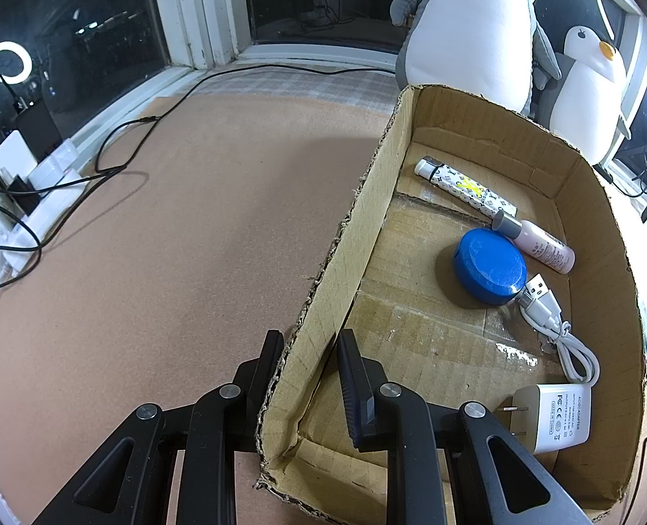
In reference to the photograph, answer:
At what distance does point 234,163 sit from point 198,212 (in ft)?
0.19

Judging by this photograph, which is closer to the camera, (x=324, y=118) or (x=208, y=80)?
(x=324, y=118)

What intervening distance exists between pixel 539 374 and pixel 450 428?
0.341 ft

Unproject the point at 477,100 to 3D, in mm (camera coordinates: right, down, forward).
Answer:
(128, -133, 174)

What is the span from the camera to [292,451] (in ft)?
0.31

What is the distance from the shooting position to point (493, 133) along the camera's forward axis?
18.8 centimetres

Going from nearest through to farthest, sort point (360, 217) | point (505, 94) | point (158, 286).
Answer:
point (360, 217)
point (158, 286)
point (505, 94)

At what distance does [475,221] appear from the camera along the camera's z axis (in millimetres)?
173

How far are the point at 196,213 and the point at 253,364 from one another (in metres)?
0.14

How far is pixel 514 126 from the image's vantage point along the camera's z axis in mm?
173

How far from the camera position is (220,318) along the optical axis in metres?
0.14

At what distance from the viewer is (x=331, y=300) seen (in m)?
0.10

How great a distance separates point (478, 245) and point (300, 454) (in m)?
0.15

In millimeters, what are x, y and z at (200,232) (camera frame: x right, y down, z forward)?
(-83, -21, 175)

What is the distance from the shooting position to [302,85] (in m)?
0.31

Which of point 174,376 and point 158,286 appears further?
point 158,286

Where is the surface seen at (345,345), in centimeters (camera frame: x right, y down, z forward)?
(0.9, 3.2, 10.4)

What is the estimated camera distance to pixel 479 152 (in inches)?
8.08

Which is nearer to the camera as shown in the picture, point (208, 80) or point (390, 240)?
point (390, 240)

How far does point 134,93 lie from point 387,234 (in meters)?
0.44

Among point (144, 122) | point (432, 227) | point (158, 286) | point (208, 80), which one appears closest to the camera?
point (158, 286)

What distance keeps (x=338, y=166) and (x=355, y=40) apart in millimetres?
332

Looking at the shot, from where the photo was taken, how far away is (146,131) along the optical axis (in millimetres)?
262
